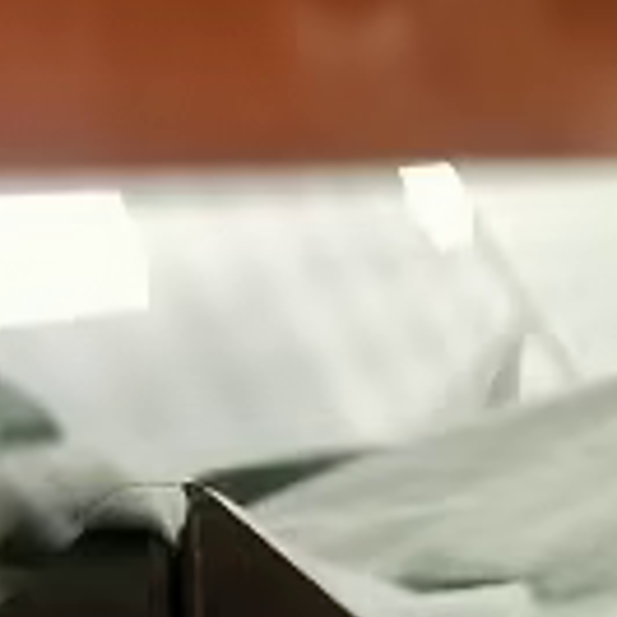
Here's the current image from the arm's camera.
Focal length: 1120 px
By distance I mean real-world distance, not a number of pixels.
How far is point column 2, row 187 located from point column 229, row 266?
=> Approximately 18.7cm
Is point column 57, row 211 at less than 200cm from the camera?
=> Yes
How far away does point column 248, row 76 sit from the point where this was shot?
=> Approximately 102.5cm
